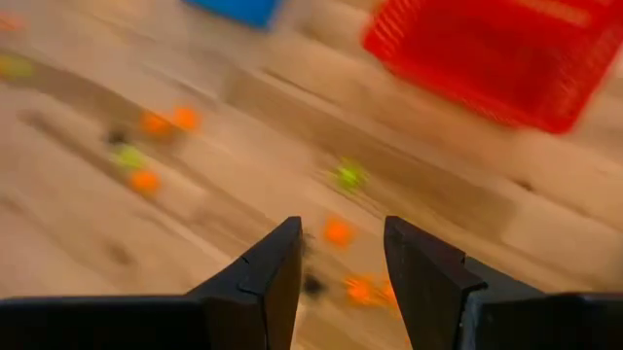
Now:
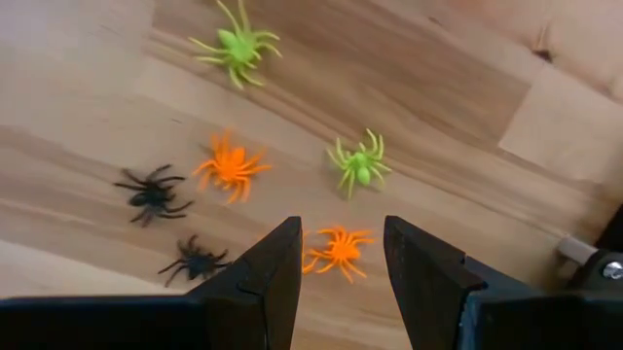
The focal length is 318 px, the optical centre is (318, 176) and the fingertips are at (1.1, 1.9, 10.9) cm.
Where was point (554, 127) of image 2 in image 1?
[544, 232]
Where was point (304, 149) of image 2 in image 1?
[376, 228]
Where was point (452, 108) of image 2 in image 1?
[466, 214]
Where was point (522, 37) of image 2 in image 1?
[510, 176]
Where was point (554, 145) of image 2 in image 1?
[546, 243]
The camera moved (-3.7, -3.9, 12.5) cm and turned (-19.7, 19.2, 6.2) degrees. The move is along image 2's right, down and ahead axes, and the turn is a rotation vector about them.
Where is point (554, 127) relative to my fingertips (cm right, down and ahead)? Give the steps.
Same point in image 1: (544, 232)
Lens distortion: small
Without the rotation = (544, 232) rotated by (19.7, -19.2, -6.2) degrees = (410, 105)
Disparity in x = 410 − 554 = -144 px
Pixels from centre = 410 − 318 = 92 px
Depth = (focal length × move right − pixels from centre × move ahead) ÷ disparity = (318 × (-3.7) − 92 × 12.5) ÷ (-144) = (-1176.6 − 1150) ÷ (-144) = -2326.6 ÷ (-144) = 16.2 cm
Right of the camera ≈ 12.2 cm
Down from the camera ≈ -2.5 cm
From the fingertips = (right, down, depth) − fingertips = (12.2, -2.5, 16.2) − (1.1, 1.9, 10.9) = (11.1, -4.4, 5.3) cm
Is that point where the fingertips would close? no
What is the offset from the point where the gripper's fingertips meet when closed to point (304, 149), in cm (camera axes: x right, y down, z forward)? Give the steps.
Same point in image 1: (376, 228)
Lens distortion: small
Without the rotation = (376, 228) rotated by (19.7, -19.2, -6.2) degrees = (267, 116)
Disparity in x = 267 − 304 = -37 px
Pixels from centre = 267 − 318 = -51 px
Depth = (focal length × move right − pixels from centre × move ahead) ÷ disparity = (318 × (-3.7) − (-51) × 12.5) ÷ (-37) = (-1176.6 − (-637.5)) ÷ (-37) = -539.1 ÷ (-37) = 14.6 cm
Right of the camera = (x − centre x) × depth ÷ focal length = (304 − 318) × 14.6 ÷ 318 = -0.6 cm
Down from the camera = (y − centre y) × depth ÷ focal length = (149 − 176) × 14.6 ÷ 318 = -1.2 cm
From the fingertips = (right, down, depth) − fingertips = (-0.6, -1.2, 14.6) − (1.1, 1.9, 10.9) = (-1.7, -3.1, 3.7) cm
Is that point where the fingertips would close? no
